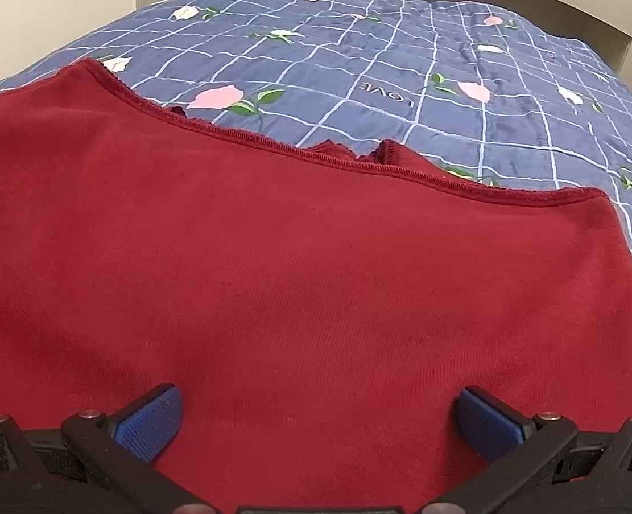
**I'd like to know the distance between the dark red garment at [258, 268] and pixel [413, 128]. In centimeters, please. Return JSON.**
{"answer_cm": 24.2}

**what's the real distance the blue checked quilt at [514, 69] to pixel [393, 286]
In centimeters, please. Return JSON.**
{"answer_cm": 54.3}

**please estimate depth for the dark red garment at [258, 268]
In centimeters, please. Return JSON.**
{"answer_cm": 18.4}

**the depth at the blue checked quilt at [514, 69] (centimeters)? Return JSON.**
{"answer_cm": 55.0}

